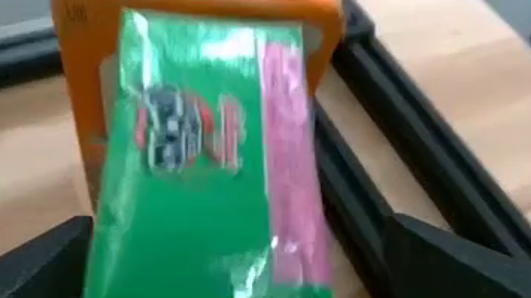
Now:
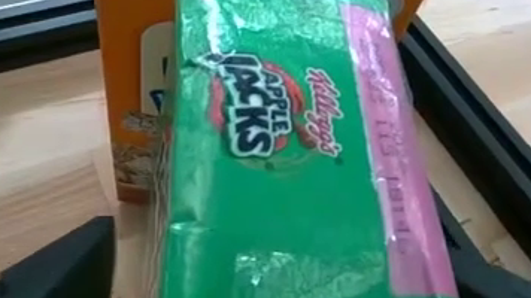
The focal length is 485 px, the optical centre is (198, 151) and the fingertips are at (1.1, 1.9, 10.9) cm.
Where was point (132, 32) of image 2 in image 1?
[91, 62]
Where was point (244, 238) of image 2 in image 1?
[155, 237]
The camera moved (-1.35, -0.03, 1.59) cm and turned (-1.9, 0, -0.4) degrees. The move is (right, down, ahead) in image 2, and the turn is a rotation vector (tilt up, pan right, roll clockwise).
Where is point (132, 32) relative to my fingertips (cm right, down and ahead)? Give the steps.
In image 1: (91, 62)
Lens distortion: small
Corrected for the turn = (91, 62) rotated by (1.9, 0, 0.4) degrees = (91, 45)
Disparity in x = 91 - 132 = -41 px
Pixels from centre = 91 - 198 = -107 px
Depth = (focal length * move right - pixels from centre * move ahead) / disparity = (485 * (-1.35) - (-107) * 1.59) / (-41) = (-654.75 - (-170.13)) / (-41) = -484.62 / (-41) = 11.8 cm
Right of the camera = (x - centre x) * depth / focal length = (132 - 198) * 11.8 / 485 = -1.6 cm
Down from the camera = (y - centre y) * depth / focal length = (32 - 151) * 11.8 / 485 = -2.9 cm
From the fingertips = (right, down, depth) - fingertips = (-1.6, -2.9, 11.8) - (1.1, 1.9, 10.9) = (-2.7, -4.8, 0.9) cm
Between the fingers? no
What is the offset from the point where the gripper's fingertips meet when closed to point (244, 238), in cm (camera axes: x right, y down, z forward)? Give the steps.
In image 1: (155, 237)
Lens distortion: small
Corrected for the turn = (155, 237) rotated by (1.9, 0, 0.4) degrees = (155, 220)
Disparity in x = 155 - 244 = -89 px
Pixels from centre = 155 - 198 = -43 px
Depth = (focal length * move right - pixels from centre * move ahead) / disparity = (485 * (-1.35) - (-43) * 1.59) / (-89) = (-654.75 - (-68.37)) / (-89) = -586.38 / (-89) = 6.6 cm
Right of the camera = (x - centre x) * depth / focal length = (244 - 198) * 6.6 / 485 = 0.6 cm
Down from the camera = (y - centre y) * depth / focal length = (238 - 151) * 6.6 / 485 = 1.2 cm
From the fingertips = (right, down, depth) - fingertips = (0.6, 1.2, 6.6) - (1.1, 1.9, 10.9) = (-0.5, -0.7, -4.3) cm
Between the fingers? no
